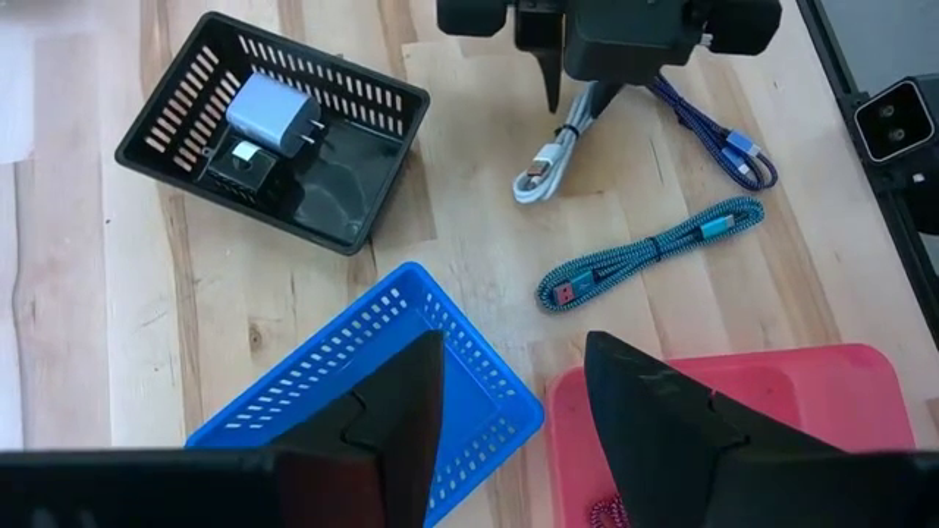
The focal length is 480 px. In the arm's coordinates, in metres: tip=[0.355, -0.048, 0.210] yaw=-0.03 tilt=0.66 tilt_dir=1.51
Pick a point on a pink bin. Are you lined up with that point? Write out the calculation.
Pink bin: at (834, 393)
Spot straight below the gripper: (481, 395)
Error right in the picture ≈ 0.219 m
Error up in the picture ≈ 0.000 m
Picture right, in the arm's axes = (cos(yaw), sin(yaw)) = (cos(-0.03), sin(-0.03)) = (1.000, -0.030)
Picture up, in the arm's axes = (-sin(yaw), cos(yaw)) = (0.030, 1.000)
Move = error right × picture right + error up × picture up = 0.219 × (1.000, -0.030) + 0.000 × (0.030, 1.000) = (0.219, -0.007) m
Goal = tip + move = (0.355, -0.048) + (0.219, -0.007) = (0.574, -0.055) m
Length of the move = √(0.219² + (-0.007)²) = 0.219 m
Lined up (within 0.02 m)? 0.219 ≥ 0.02, so no
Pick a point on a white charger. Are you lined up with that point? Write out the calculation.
White charger: at (267, 113)
Spot straight below the gripper: (481, 395)
Error right in the picture ≈ -0.141 m
Error up in the picture ≈ 0.174 m
Picture right, in the arm's axes = (cos(yaw), sin(yaw)) = (cos(-0.03), sin(-0.03)) = (1.000, -0.030)
Picture up, in the arm's axes = (-sin(yaw), cos(yaw)) = (0.030, 1.000)
Move = error right × picture right + error up × picture up = -0.141 × (1.000, -0.030) + 0.174 × (0.030, 1.000) = (-0.136, 0.178) m
Goal = tip + move = (0.355, -0.048) + (-0.136, 0.178) = (0.219, 0.130) m
Length of the move = √((-0.136)² + 0.178²) = 0.224 m
Lined up (within 0.02 m)? 0.224 ≥ 0.02, so no
